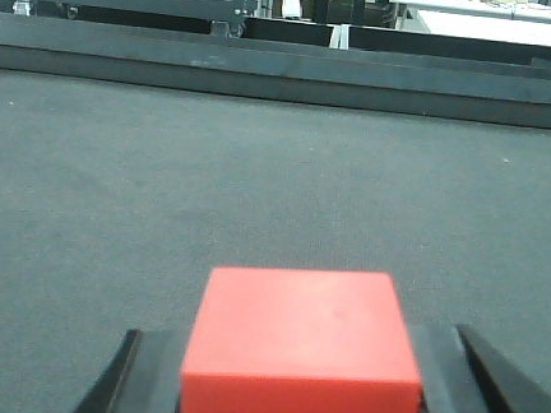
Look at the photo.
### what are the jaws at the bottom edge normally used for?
gripping and holding objects

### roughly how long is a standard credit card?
about 8.6 cm

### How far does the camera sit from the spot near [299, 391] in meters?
Roughly 0.089 meters from the viewpoint.

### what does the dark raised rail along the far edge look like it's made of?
probably metal, painted or coated dark

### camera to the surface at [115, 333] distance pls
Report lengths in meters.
0.466 meters.

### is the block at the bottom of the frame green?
no, it's red

